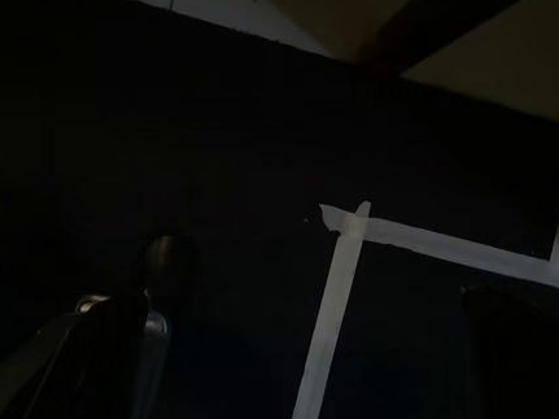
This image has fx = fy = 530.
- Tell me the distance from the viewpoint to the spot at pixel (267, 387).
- The spot at pixel (267, 387) sits 63.6 centimetres from the camera.
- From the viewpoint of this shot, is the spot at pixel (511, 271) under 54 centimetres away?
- No
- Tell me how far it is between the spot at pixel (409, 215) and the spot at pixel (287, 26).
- The real-world distance between the spot at pixel (409, 215) and the spot at pixel (287, 26) is approximately 28.6 centimetres.
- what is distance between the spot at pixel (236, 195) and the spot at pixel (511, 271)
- Straight-line distance, the spot at pixel (236, 195) to the spot at pixel (511, 271): 37.4 centimetres.
